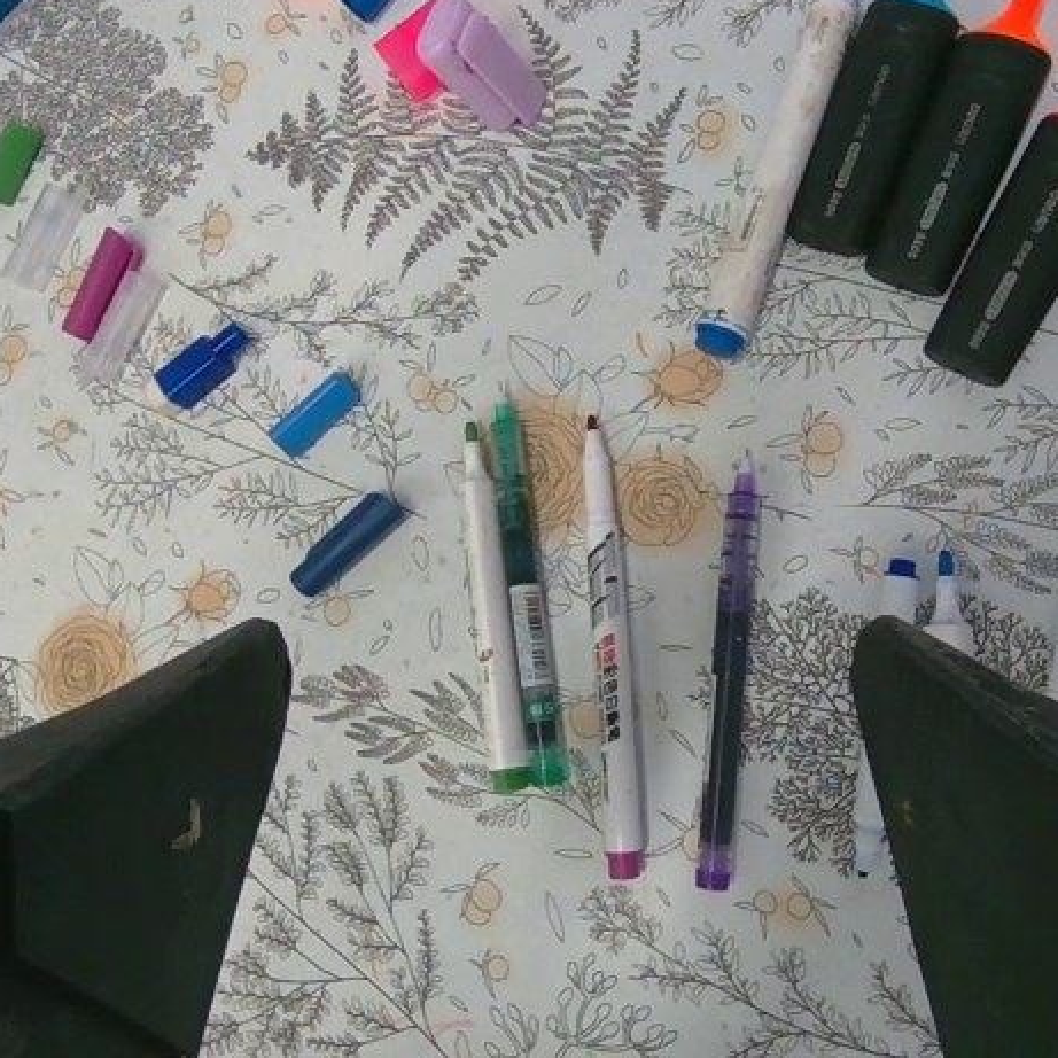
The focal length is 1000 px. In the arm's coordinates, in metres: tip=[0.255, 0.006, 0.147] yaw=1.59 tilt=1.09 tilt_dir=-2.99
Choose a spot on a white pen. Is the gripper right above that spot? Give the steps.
White pen: pixel (616, 668)
Where the gripper would land: (702, 674)
Gap right in the image ≈ -0.023 m
Gap up in the image ≈ 0.001 m
Image right, in the arm's axes = (cos(yaw), sin(yaw)) = (cos(1.59), sin(1.59)) = (-0.019, 1.000)
Image up, in the arm's axes = (-sin(yaw), cos(yaw)) = (-1.000, -0.019)
Move = gap right × image right + gap up × image up = -0.023 × (-0.019, 1.000) + 0.001 × (-1.000, -0.019) = (-0.001, -0.023) m
Goal = tip + move = (0.255, 0.006) + (-0.001, -0.023) = (0.254, -0.017) m
Distance to move = √((-0.001)² + (-0.023)²) = 0.023 m
Lined up (within 0.02 m)? 0.023 ≥ 0.02, so no
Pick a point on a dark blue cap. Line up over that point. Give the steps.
Dark blue cap: pixel (379, 512)
Where the gripper would land: (702, 674)
Gap right in the image ≈ -0.098 m
Gap up in the image ≈ 0.051 m
Image right, in the arm's axes = (cos(yaw), sin(yaw)) = (cos(1.59), sin(1.59)) = (-0.019, 1.000)
Image up, in the arm's axes = (-sin(yaw), cos(yaw)) = (-1.000, -0.019)
Move = gap right × image right + gap up × image up = -0.098 × (-0.019, 1.000) + 0.051 × (-1.000, -0.019) = (-0.049, -0.099) m
Goal = tip + move = (0.255, 0.006) + (-0.049, -0.099) = (0.206, -0.093) m
Distance to move = √((-0.049)² + (-0.099)²) = 0.110 m
Lined up to begin with (within 0.02 m)? 0.110 ≥ 0.02, so no
